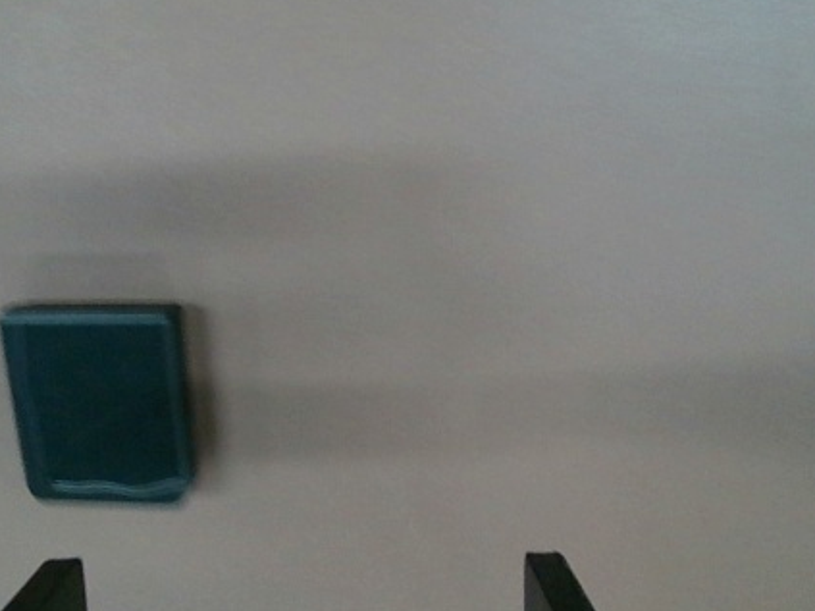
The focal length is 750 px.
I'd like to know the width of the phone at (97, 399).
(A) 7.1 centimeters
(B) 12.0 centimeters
A
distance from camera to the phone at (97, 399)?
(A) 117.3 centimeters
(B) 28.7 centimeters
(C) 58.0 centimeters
B
